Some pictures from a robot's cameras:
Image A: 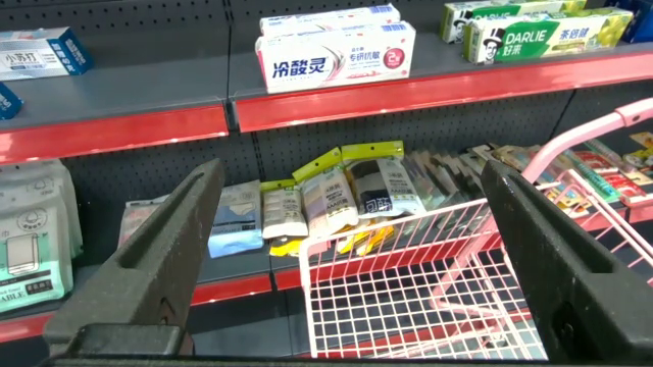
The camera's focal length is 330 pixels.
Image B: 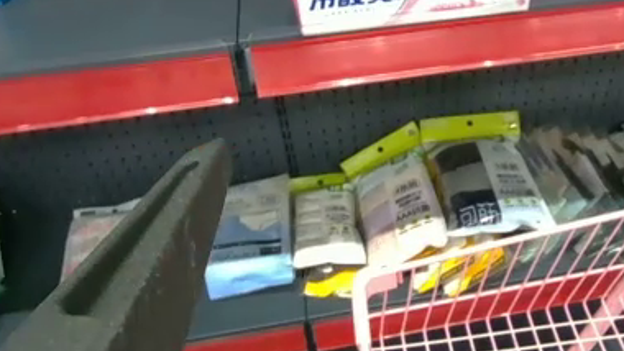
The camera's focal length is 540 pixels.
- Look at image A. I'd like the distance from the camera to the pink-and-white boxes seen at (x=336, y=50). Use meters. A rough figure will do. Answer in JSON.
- {"result_m": 0.40}
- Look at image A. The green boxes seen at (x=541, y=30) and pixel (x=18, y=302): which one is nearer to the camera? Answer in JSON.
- {"result": "green boxes seen at (x=541, y=30)"}
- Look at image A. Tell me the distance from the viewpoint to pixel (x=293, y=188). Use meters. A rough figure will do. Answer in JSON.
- {"result_m": 0.86}
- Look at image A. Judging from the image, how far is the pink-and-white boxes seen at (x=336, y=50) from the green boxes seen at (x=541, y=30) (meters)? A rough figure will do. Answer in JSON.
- {"result_m": 0.29}
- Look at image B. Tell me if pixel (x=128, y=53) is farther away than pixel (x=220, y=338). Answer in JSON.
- {"result": false}
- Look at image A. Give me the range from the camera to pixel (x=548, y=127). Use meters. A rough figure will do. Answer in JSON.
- {"result_m": 1.01}
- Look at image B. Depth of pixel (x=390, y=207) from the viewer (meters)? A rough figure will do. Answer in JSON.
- {"result_m": 0.78}
